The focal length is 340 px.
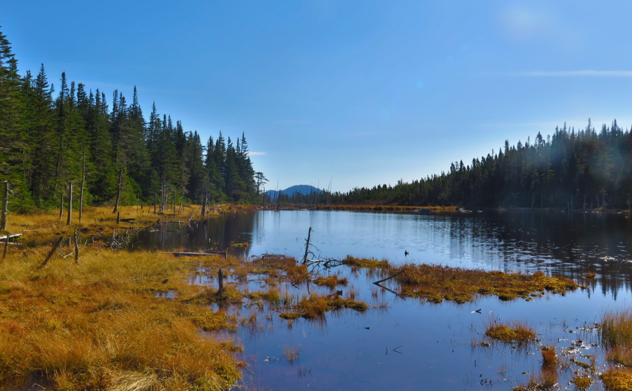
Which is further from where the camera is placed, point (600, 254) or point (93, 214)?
point (93, 214)

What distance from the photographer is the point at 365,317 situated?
14148 mm

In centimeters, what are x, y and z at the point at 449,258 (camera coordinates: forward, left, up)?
(2989, -1183, -556)

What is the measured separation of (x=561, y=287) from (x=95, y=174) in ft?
204

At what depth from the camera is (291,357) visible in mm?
10102

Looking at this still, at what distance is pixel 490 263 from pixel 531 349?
17939 millimetres

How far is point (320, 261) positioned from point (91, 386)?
19859 mm

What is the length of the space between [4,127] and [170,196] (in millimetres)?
41338

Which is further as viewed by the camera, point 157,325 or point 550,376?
point 157,325

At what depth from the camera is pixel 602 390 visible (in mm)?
8227

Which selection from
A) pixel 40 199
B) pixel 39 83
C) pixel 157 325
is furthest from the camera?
pixel 39 83

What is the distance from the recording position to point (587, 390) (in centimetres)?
829

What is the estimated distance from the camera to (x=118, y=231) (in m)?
38.9

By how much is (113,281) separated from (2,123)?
25363 mm

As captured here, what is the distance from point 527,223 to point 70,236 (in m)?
72.3

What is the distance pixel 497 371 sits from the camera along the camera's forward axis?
951cm

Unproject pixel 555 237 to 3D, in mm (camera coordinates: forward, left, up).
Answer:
(43594, -30870, -5455)

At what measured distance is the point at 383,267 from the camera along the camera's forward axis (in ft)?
78.3

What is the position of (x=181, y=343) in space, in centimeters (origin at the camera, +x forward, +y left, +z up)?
(941, 374, -412)

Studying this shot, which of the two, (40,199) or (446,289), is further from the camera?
(40,199)

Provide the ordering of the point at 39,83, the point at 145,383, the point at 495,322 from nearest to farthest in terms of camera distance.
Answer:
the point at 145,383 → the point at 495,322 → the point at 39,83

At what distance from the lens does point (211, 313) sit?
13031 millimetres

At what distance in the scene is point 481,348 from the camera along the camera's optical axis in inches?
438
